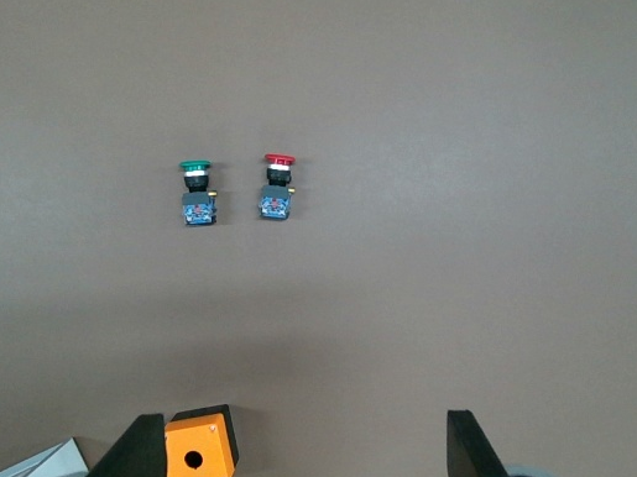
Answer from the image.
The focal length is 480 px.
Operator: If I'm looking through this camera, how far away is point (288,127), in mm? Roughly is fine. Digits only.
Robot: 612
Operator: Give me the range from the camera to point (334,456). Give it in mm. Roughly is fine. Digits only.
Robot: 630
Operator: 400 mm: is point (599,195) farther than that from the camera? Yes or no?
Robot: yes
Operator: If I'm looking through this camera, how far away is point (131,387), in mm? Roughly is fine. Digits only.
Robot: 637
